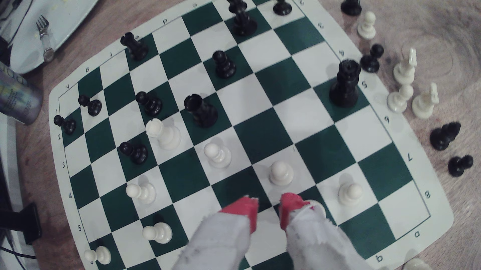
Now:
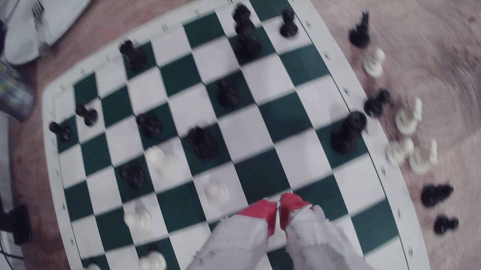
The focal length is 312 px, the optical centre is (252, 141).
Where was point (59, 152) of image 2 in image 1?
[65, 145]
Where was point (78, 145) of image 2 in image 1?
[83, 134]
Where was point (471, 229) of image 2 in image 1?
out of view
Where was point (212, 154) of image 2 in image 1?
[212, 122]
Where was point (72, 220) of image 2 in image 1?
[79, 208]
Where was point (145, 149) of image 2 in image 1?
[146, 124]
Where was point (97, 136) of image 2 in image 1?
[100, 123]
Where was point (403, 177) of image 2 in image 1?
[408, 122]
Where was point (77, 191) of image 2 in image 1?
[83, 177]
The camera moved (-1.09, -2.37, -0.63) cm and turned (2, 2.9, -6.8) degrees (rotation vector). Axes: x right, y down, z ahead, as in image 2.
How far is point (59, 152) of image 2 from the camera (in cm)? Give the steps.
Same point in image 1: (65, 145)
Lens distortion: too large to triangulate
Depth by eye ≈ 26.6 cm
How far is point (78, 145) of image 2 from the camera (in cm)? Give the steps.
Same point in image 1: (83, 134)
Lens distortion: too large to triangulate
Depth by eye ≈ 26.6 cm
